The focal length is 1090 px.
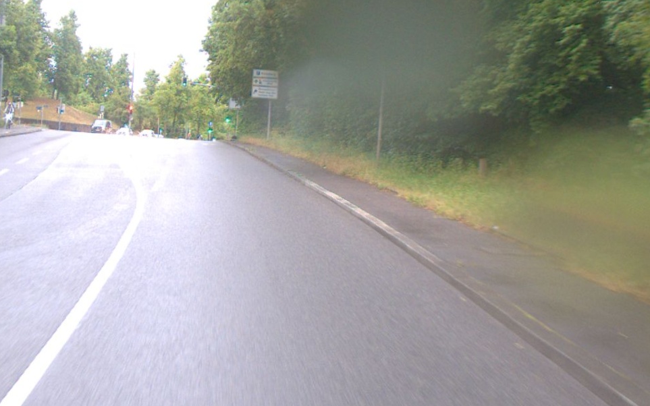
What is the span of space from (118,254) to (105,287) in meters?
2.30

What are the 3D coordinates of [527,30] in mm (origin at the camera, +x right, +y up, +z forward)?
(4075, 3323, 21973)

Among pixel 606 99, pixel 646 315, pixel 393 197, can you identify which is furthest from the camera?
pixel 606 99

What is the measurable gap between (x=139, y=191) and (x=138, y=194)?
3.30 ft

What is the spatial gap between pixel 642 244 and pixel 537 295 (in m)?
2.09

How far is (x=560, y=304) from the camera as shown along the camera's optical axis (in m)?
8.70

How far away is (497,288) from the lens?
950 cm

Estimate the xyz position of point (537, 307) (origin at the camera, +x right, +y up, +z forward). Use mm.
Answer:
(1629, -760, 8554)

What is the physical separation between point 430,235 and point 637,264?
3852mm

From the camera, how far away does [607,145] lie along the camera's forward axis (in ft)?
76.6

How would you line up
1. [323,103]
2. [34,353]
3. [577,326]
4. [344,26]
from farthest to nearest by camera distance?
1. [323,103]
2. [344,26]
3. [577,326]
4. [34,353]

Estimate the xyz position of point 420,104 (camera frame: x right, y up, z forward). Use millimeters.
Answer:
(2432, 2394, 27672)

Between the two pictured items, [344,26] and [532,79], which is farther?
[344,26]

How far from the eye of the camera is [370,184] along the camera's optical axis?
23.8m

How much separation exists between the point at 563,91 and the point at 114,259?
13.2 meters

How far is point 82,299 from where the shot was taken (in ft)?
29.0

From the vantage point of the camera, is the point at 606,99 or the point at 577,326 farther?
the point at 606,99

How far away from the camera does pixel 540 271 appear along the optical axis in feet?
34.6

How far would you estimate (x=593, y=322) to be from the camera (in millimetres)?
7922

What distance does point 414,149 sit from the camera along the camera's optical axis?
29.2m

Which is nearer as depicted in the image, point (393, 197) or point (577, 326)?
point (577, 326)

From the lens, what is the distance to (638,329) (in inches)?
307

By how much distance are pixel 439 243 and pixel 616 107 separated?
12.1 m
